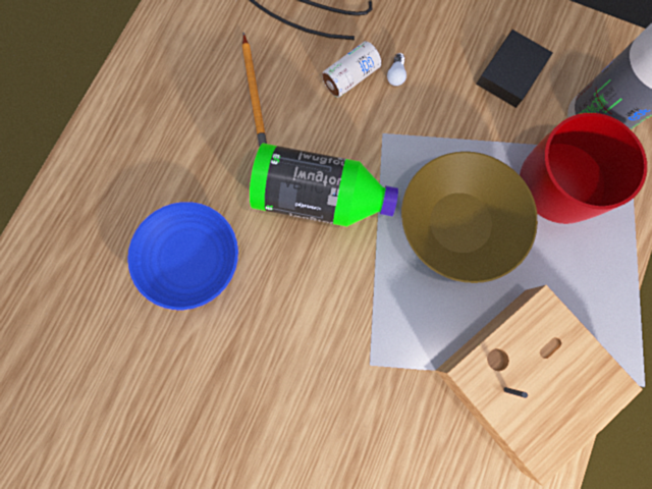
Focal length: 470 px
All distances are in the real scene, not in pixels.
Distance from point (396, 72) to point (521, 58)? 144 mm.
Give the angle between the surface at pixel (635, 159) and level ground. 90 degrees.
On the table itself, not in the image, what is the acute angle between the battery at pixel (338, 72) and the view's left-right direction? 39 degrees.
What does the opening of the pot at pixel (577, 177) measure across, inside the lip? 94 mm.
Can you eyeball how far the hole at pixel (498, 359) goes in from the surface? 13 mm.
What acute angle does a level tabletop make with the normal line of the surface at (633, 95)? 0 degrees.
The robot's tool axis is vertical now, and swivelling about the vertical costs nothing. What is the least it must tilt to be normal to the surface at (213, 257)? 4 degrees.
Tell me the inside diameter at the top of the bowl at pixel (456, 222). 135 mm.
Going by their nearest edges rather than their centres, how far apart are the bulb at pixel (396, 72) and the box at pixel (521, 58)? 83 mm.
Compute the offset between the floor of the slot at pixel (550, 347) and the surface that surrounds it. 7 mm.
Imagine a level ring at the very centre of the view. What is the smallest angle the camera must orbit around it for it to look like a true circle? 12 degrees.
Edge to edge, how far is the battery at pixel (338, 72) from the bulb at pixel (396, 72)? 11 mm.
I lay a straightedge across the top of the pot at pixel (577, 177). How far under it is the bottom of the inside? 62 mm.
